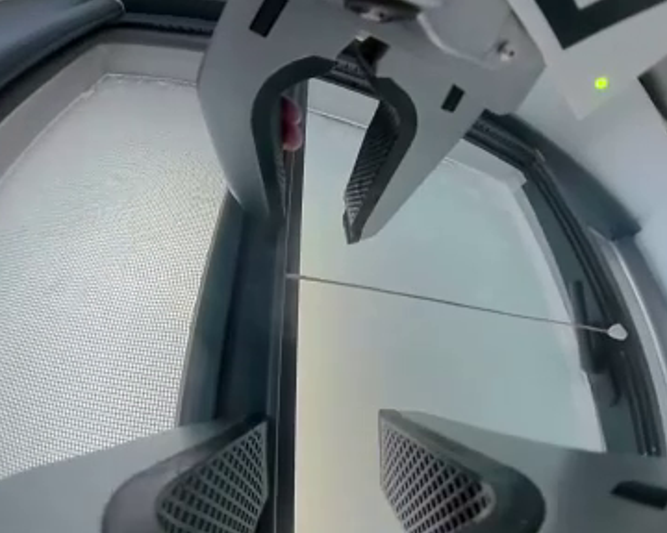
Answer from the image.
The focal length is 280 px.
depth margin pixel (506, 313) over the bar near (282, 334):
18.0 centimeters
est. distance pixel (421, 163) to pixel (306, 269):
14.3 centimeters
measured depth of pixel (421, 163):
11.5 centimeters
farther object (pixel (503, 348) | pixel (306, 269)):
pixel (503, 348)
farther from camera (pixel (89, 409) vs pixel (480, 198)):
pixel (480, 198)
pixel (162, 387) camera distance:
14.8 centimeters
